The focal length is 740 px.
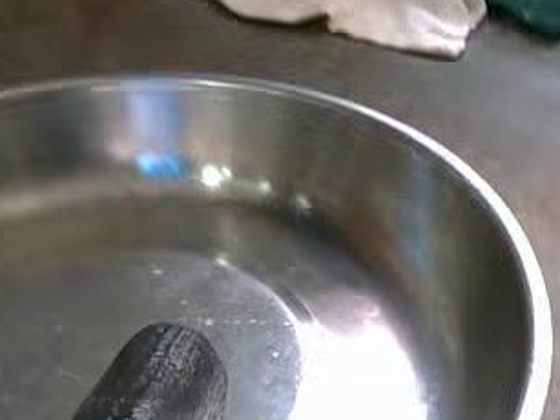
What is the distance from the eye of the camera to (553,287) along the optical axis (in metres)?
0.196

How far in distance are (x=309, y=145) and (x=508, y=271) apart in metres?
0.076

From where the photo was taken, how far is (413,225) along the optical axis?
0.188 metres

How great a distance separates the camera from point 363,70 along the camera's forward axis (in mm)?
317

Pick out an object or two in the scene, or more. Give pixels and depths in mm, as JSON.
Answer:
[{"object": "dish", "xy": [44, 342], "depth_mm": 183}]

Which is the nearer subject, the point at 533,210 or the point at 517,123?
the point at 533,210

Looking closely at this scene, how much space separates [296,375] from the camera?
0.172 meters

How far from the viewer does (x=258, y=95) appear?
21.6 centimetres

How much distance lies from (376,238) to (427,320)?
0.093 feet

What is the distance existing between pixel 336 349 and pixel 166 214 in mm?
72

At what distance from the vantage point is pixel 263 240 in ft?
0.693

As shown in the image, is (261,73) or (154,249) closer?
(154,249)

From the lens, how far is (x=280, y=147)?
0.709ft

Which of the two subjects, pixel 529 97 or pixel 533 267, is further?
pixel 529 97

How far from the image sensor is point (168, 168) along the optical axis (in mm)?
223

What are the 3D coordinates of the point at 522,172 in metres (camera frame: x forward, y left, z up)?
(0.246, -0.083, 0.013)

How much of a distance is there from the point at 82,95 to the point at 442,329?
0.397 feet

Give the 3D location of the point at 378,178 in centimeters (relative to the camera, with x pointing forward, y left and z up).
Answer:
(19.6, -2.7, 0.8)
